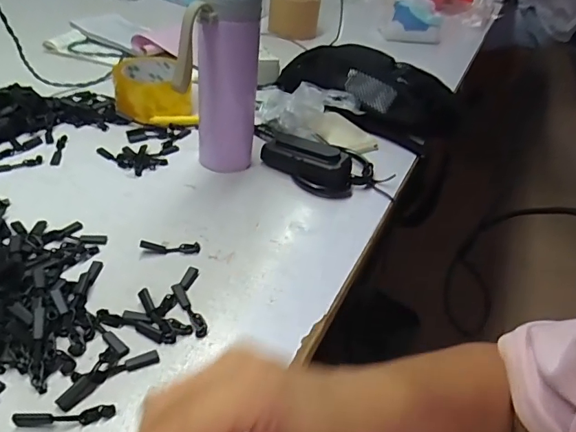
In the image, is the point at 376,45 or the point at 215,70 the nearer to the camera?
the point at 215,70

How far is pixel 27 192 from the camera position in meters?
0.479

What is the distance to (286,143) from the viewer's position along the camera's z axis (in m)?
0.548

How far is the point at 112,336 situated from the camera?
0.351 m

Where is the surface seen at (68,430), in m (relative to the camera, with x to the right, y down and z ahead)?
(-0.142, 0.138, 0.297)

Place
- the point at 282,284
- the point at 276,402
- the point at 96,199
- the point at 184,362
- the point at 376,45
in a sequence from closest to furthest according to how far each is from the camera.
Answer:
1. the point at 276,402
2. the point at 184,362
3. the point at 282,284
4. the point at 96,199
5. the point at 376,45

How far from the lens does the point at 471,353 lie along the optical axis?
337mm

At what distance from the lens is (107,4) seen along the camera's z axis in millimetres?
1077

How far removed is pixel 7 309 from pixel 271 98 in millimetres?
433

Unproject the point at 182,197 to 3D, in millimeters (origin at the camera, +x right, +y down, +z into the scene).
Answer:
(-114, -20, 498)

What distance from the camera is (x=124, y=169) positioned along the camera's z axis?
20.77 inches

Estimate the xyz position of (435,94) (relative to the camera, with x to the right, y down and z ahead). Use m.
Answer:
(0.218, -0.179, 0.679)

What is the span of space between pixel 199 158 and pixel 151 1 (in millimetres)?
685

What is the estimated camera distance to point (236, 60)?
48.4 cm

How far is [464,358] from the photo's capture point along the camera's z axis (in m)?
0.327

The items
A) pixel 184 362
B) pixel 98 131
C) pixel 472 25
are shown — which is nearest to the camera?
pixel 184 362

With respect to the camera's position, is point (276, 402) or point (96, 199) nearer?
point (276, 402)

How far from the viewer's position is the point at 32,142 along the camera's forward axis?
544mm

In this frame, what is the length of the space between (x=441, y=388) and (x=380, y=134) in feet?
1.395

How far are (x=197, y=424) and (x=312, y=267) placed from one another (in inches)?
10.53

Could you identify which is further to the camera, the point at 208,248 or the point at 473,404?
the point at 208,248

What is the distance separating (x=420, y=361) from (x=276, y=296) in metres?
0.140

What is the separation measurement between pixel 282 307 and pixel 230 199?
15.7 cm
